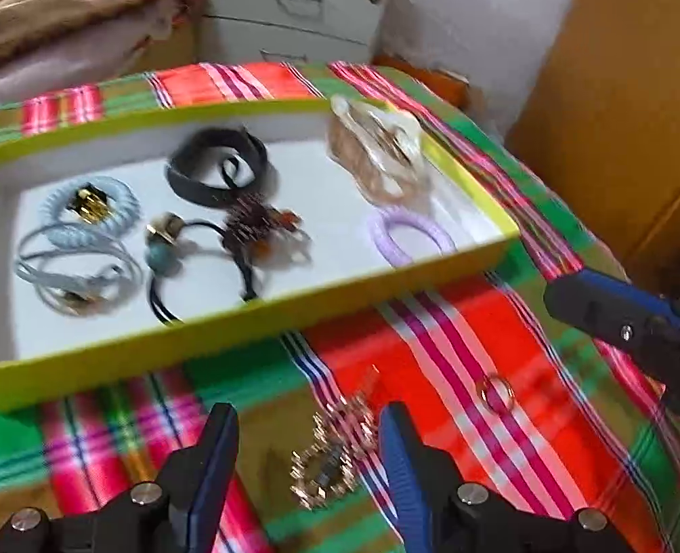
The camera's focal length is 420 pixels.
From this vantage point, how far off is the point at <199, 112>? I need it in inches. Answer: 9.2 in.
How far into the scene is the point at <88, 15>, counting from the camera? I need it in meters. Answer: 0.421 m.
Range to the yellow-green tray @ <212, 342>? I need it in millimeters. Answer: 153 mm.
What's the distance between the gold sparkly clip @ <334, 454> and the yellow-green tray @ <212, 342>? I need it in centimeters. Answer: 6.3 cm.
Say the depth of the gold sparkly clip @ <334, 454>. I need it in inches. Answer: 5.8 in.
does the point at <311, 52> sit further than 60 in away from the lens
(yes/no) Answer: No.
